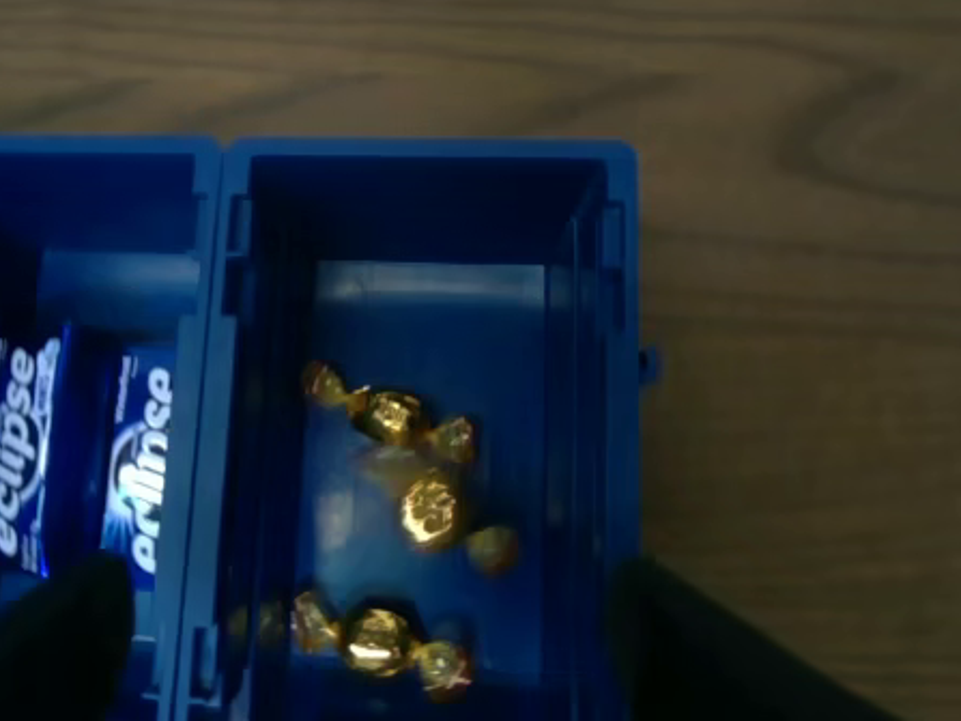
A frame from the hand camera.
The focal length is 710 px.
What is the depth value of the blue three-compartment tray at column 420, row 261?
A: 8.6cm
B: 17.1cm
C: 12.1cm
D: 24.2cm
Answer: D
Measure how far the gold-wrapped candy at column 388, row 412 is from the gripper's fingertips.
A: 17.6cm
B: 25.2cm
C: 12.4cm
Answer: C
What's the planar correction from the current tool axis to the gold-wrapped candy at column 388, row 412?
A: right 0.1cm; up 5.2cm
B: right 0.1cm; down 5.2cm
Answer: B
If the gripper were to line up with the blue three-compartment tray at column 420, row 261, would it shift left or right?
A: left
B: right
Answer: B
